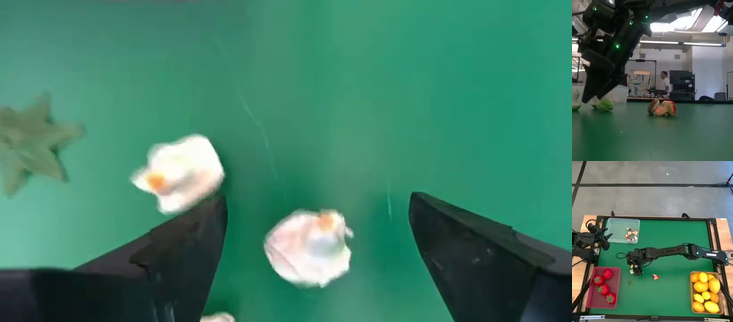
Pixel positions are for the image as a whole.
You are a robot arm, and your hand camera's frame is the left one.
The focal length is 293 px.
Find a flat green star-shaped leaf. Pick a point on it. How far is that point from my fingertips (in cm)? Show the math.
Where the fingertips would meet: at (314, 212), depth ≈ 10.9 cm
Flat green star-shaped leaf: at (33, 143), depth ≈ 12.7 cm
Ahead = object depth − fingertip depth = 12.7 − 10.9 = 1.8 cm
Right of the fingertips ≈ -12.2 cm
Down from the fingertips ≈ -2.7 cm
Distance = √(ahead² + right² + down²) = √(1.8² + (-12.2)² + (-2.7)²) = 12.6 cm
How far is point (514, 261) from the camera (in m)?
0.06
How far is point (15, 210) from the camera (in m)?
0.13
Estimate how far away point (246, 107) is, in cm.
13.5
